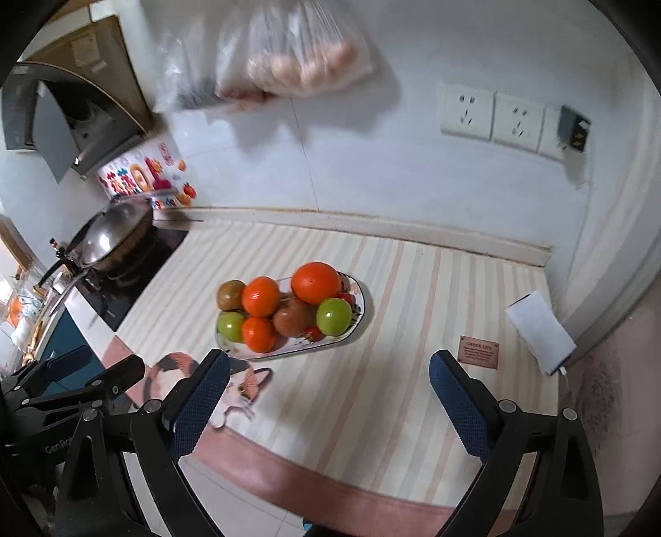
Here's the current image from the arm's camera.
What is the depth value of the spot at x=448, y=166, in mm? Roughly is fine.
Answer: 387 millimeters.
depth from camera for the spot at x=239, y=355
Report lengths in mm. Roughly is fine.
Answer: 406 millimeters.
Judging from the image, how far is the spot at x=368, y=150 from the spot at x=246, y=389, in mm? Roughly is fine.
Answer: 474 millimeters.
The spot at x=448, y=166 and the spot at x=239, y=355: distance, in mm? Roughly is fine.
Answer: 494 millimeters.
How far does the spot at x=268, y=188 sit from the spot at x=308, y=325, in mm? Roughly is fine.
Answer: 367 millimeters.
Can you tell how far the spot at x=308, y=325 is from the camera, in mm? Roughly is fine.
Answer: 410 millimeters.
